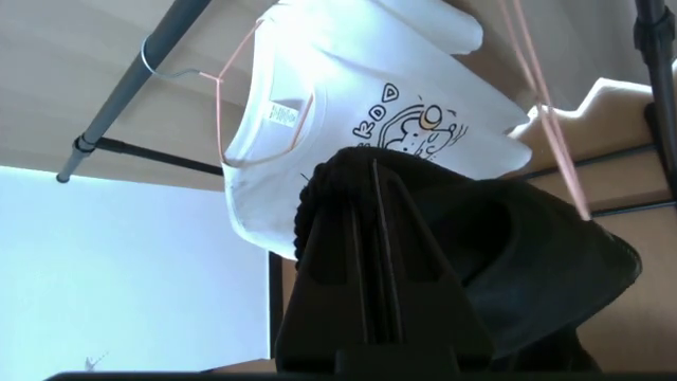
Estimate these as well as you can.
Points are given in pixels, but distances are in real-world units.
Query: Based on this photo, what's the distance between the point at (305, 55) and the point at (366, 96)?
Result: Roughly 0.130 meters.
Query: Estimate the distance between the camera and the point at (107, 283).
Result: Roughly 1.347 meters.
Query: closest to cam between the point at (263, 56) and the point at (449, 25)?
Result: The point at (263, 56).
Query: Camera-to-point at (366, 96) range?
Result: Roughly 0.564 meters.
Query: What's the spatial distance between the point at (263, 56) and the point at (219, 214)?
Result: Roughly 1.410 meters.
Query: How far is the point at (410, 22) to the point at (107, 283)?
Result: Roughly 1.443 meters.
Query: Which is the far one, the point at (410, 22) or the point at (219, 214)?
Result: The point at (219, 214).
